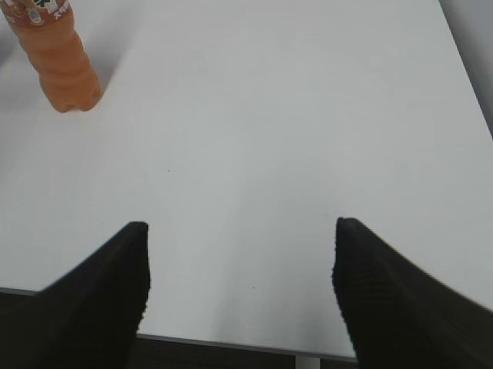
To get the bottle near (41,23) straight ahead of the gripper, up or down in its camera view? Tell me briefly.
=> That's a move up.
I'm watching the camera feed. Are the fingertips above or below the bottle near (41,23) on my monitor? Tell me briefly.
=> In the image, the fingertips are below the bottle near (41,23).
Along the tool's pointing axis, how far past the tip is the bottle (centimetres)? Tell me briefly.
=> The bottle is 25.3 cm ahead.
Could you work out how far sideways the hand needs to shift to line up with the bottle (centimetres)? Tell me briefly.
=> 16.8 cm to the left.
